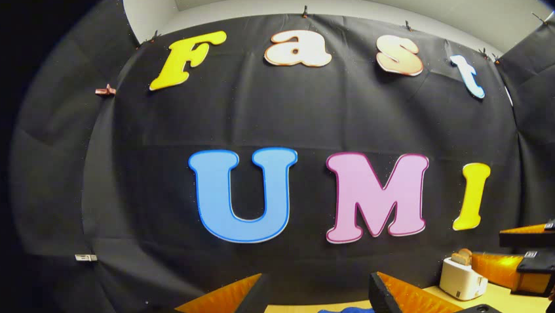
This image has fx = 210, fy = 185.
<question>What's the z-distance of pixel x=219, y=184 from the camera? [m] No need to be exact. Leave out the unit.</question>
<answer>0.60</answer>
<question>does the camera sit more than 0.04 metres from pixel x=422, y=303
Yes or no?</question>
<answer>Yes.</answer>
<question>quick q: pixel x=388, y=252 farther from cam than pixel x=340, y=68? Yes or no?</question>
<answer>No.</answer>
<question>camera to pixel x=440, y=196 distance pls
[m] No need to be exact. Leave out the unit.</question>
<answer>0.55</answer>
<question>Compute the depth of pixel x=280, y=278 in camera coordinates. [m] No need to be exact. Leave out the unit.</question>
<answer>0.57</answer>
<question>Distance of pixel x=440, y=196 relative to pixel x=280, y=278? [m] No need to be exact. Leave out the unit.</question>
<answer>0.63</answer>
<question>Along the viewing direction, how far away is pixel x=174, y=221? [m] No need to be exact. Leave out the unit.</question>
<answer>0.61</answer>
